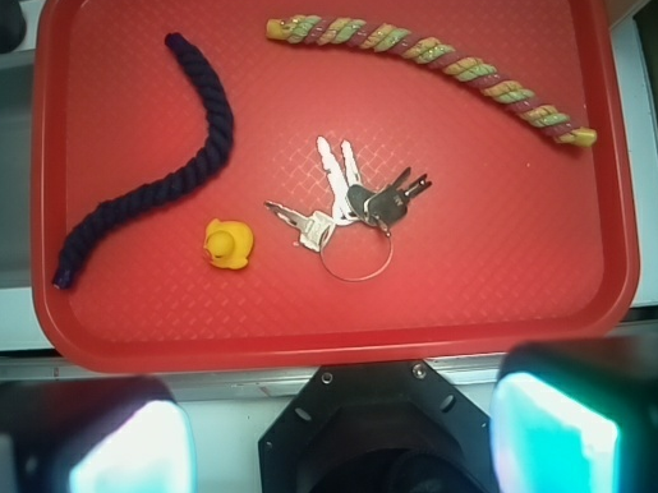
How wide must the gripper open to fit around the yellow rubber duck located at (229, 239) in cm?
2.9 cm
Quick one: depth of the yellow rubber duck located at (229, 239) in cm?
26.0 cm
